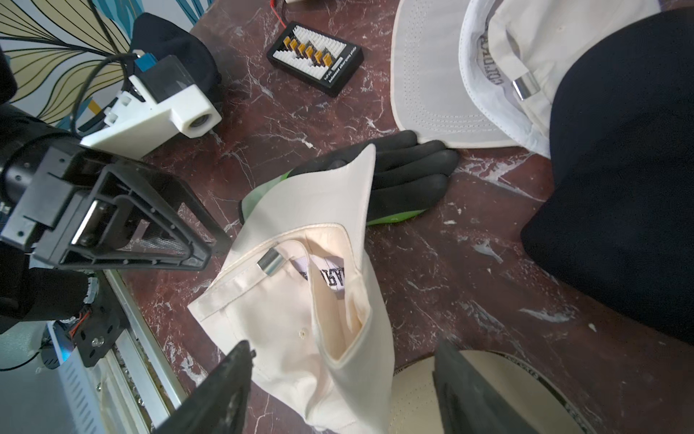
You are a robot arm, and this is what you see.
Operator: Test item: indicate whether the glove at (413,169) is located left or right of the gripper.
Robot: right
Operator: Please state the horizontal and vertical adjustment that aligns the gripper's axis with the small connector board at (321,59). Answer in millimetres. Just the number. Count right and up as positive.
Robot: (-30, 115)
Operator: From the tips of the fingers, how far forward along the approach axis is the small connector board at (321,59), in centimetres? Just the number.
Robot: 32.7
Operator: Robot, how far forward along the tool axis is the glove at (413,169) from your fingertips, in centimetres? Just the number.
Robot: 17.6
